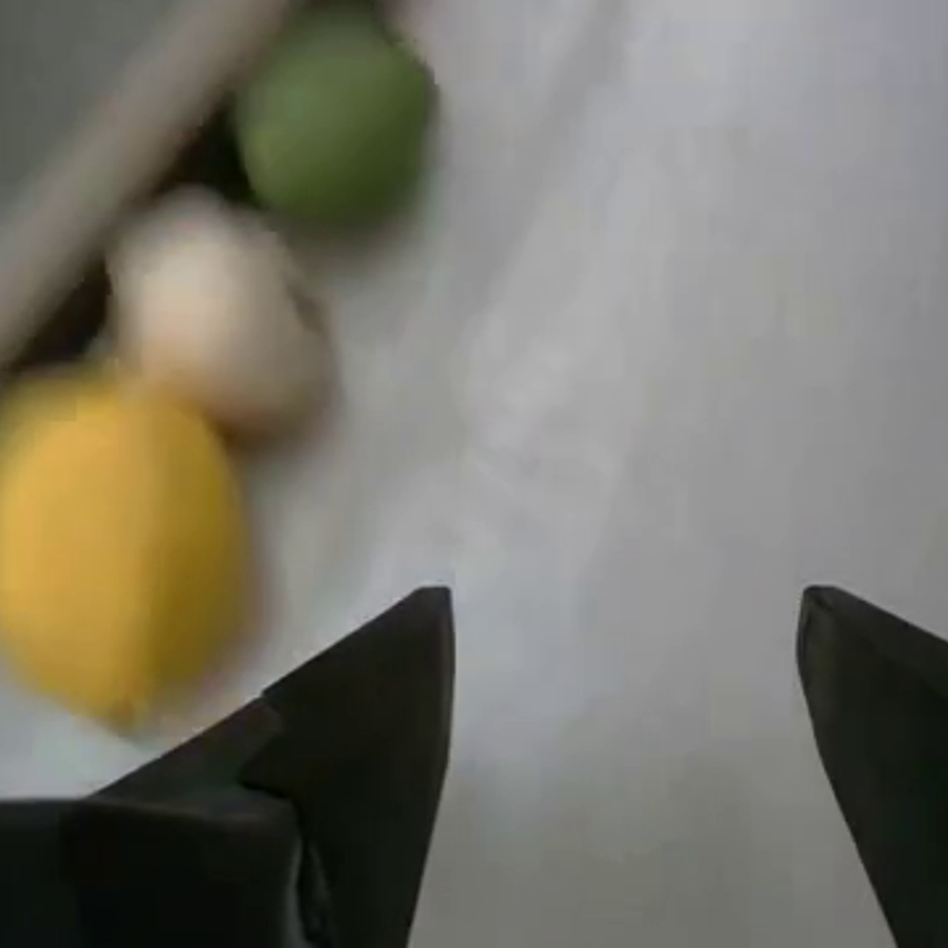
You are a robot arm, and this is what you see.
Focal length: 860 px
Which direction, left or right, do you sweep the yellow fruit located at [106, 538] to get it closer to the gripper, as the camera sees it?
Answer: Right.
Which side of the photo, top or bottom, should a crop start from so that the yellow fruit located at [106, 538] disappears before the green fruit located at [335, 119]?
Answer: Bottom.
Sorting detections by x descending, would the yellow fruit located at [106, 538] come before or after an object sitting exactly at the image centre?
Answer: After.
